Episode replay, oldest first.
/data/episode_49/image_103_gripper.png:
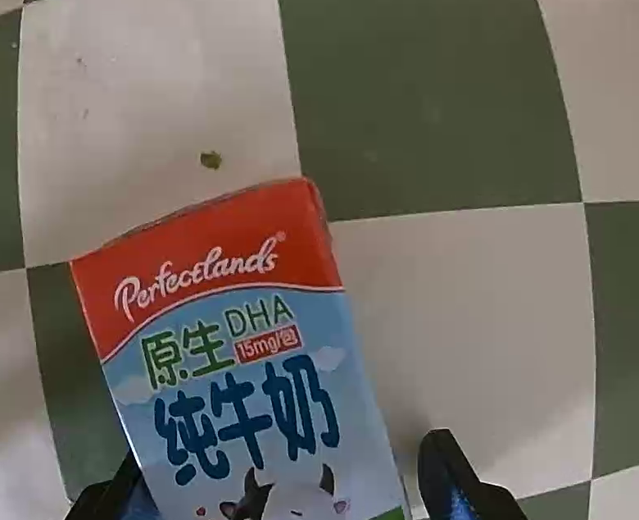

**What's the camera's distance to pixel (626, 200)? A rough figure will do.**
12 cm

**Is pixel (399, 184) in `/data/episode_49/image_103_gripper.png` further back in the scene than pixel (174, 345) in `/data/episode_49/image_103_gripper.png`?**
Yep

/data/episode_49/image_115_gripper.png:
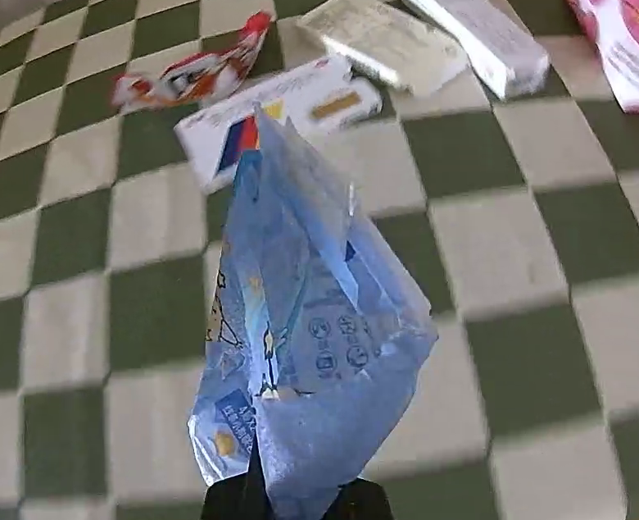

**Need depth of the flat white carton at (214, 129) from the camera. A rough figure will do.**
39 cm

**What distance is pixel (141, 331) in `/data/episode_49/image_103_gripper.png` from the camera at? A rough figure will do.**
9 cm

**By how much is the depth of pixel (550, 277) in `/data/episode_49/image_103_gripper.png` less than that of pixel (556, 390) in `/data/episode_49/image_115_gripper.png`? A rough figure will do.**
15 cm

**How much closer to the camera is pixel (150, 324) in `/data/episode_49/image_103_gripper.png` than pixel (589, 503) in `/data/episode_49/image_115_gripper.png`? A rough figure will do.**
14 cm

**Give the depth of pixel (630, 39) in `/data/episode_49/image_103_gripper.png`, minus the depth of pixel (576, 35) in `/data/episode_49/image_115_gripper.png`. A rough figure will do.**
-28 cm

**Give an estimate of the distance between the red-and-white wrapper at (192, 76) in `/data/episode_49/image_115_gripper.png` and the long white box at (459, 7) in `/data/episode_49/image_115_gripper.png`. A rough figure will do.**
24 cm

